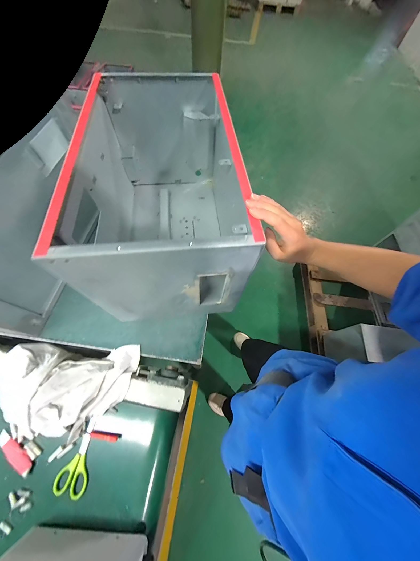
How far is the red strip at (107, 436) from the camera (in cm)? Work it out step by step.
Edge pixels: (90, 433), (120, 438)
True size across the view ~ 6.4 cm
Apparent size = sqrt((120 - 90)**2 + (438 - 433)**2) = 30 px
Focal length ~ 200 px
Distance = focal length * true size / apparent size = 200 * 6.4 / 30 = 42.7 cm
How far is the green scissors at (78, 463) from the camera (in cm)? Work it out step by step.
Edge pixels: (95, 421), (52, 493)
True size across the view ~ 16.8 cm
Apparent size = sqrt((95 - 52)**2 + (493 - 421)**2) = 84 px
Distance = focal length * true size / apparent size = 200 * 16.8 / 84 = 40.0 cm
